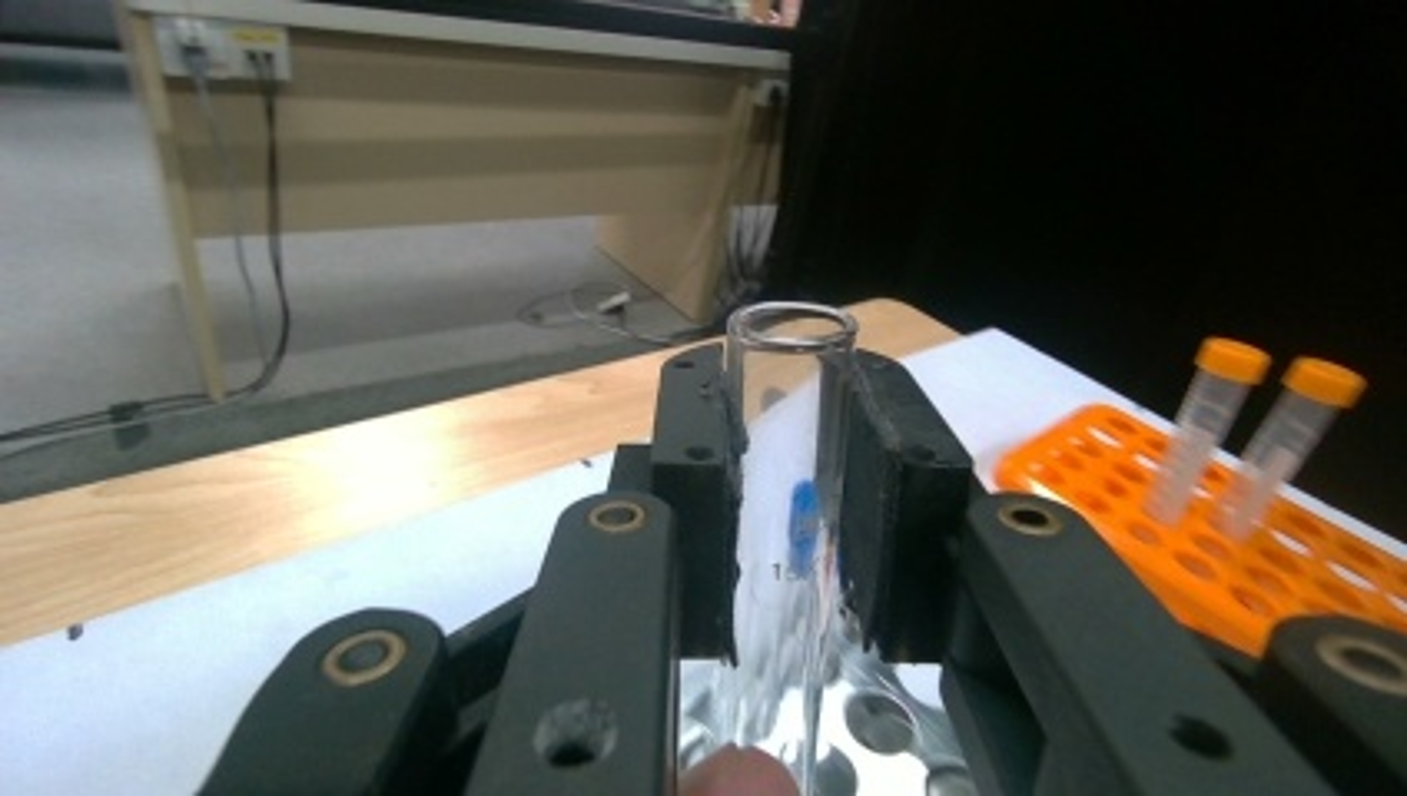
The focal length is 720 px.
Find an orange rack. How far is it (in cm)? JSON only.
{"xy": [1232, 588], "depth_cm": 29.2}
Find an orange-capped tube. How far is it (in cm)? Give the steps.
Location: (1232, 363)
Edges: (1155, 514), (1241, 342)
Size in the image = √((1241 - 1155)² + (514 - 342)²) = 192 px
Real size ≈ 8.1 cm
Depth = focal length · real size / size in the image = 720 · 8.1 / 192 = 30.4 cm
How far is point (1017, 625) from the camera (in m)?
0.061
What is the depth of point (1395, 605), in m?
0.301
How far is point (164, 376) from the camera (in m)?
1.422
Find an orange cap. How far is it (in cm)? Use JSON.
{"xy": [1325, 383], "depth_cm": 28.2}
